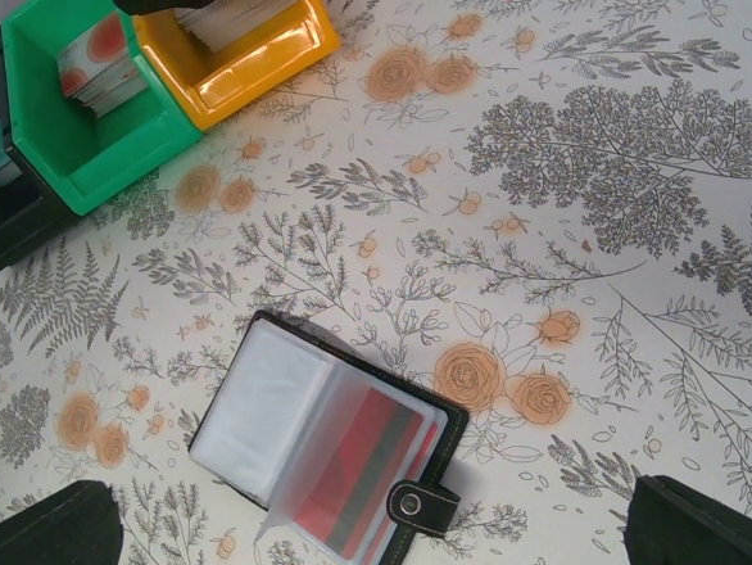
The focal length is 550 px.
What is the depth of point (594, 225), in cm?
30.2
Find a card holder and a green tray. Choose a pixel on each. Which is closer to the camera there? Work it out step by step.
Card holder: pixel (347, 433), depth ~ 30.8 cm
Green tray: pixel (82, 138), depth ~ 46.3 cm
Comparison: 30.8 < 46.3
Answer: card holder
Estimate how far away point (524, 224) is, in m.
0.317
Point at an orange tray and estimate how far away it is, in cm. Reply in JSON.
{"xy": [214, 80], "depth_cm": 38.6}
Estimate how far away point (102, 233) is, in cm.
45.3
